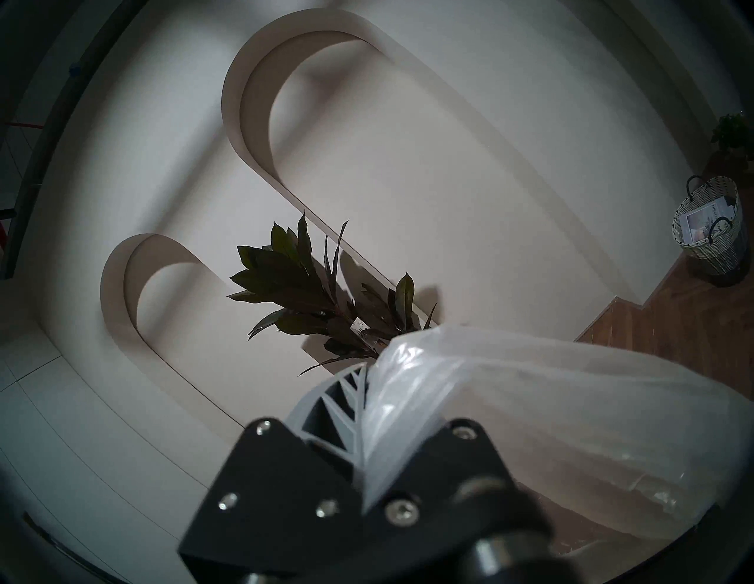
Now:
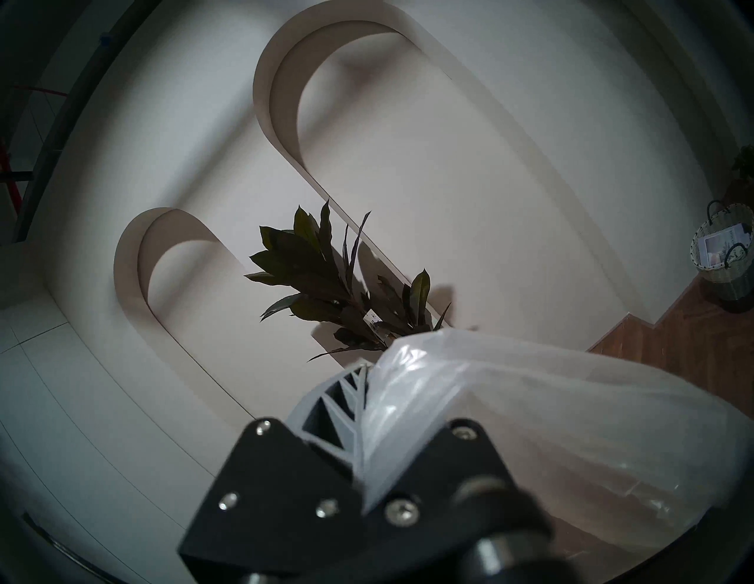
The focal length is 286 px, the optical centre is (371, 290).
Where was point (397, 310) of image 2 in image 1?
[383, 316]
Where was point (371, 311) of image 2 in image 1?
[358, 319]
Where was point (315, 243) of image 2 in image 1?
[295, 257]
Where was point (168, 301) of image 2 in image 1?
[157, 326]
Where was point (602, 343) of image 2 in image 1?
[591, 329]
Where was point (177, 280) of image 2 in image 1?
[163, 304]
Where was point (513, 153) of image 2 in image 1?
[485, 150]
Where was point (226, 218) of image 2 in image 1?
[206, 239]
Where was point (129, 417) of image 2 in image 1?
[129, 444]
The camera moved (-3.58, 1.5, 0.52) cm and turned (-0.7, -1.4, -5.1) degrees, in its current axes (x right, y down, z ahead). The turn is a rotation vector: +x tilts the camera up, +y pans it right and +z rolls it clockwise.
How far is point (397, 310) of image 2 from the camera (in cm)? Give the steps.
Same point in image 1: (383, 316)
Lens distortion: small
Corrected for the turn = (383, 316) rotated by (0.7, 1.4, 5.1) degrees = (388, 314)
Shift in x = 388 − 397 = -9 px, too small to triangulate
Estimated depth ≈ 122.3 cm
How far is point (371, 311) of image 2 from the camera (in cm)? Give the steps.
Same point in image 1: (358, 319)
Lens distortion: small
Corrected for the turn = (358, 319) rotated by (0.7, 1.4, 5.1) degrees = (363, 314)
Shift in x = 363 − 371 = -8 px, too small to triangulate
Estimated depth ≈ 116.8 cm
